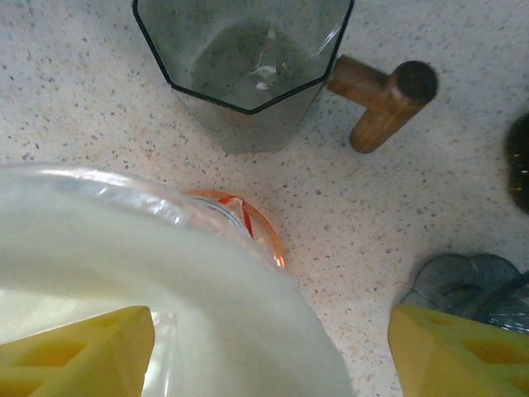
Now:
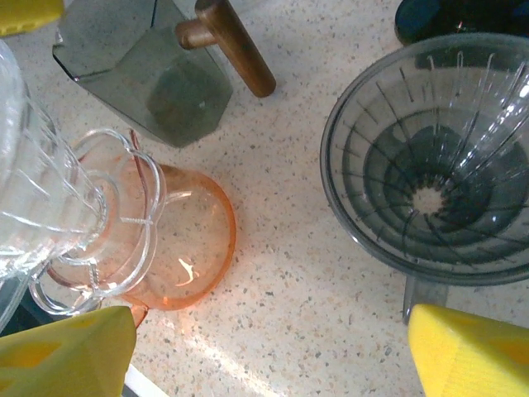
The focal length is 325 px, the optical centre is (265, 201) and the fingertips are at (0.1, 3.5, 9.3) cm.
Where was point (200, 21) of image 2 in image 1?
[383, 87]
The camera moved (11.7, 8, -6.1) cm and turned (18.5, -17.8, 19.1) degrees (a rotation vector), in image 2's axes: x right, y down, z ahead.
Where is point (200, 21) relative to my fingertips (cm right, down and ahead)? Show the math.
Match in image 1: (383, 87)
Lens distortion: small
Without the rotation = (383, 87) rotated by (-18.5, 17.8, -19.1) degrees = (466, 135)
Shift in x = 466 − 200 = 266 px
Pixels from centre = 466 − 265 = 201 px
Depth = (focal length × move right − pixels from centre × move ahead) / shift = (325 × 11.7 − 201 × (-6.1)) / 266 = (3802.5 − (-1226.1)) / 266 = 5028.6 / 266 = 18.9 cm
Right of the camera = (x − centre x) × depth / focal length = (200 − 265) × 18.9 / 325 = -3.8 cm
Down from the camera = (y − centre y) × depth / focal length = (21 − 201) × 18.9 / 325 = -10.5 cm
Offset = (right, down, depth) − fingertips = (-3.8, -10.5, 18.9) − (0.1, 3.5, 9.3) = (-3.9, -14.0, 9.6) cm
Is that point where the fingertips would close? no
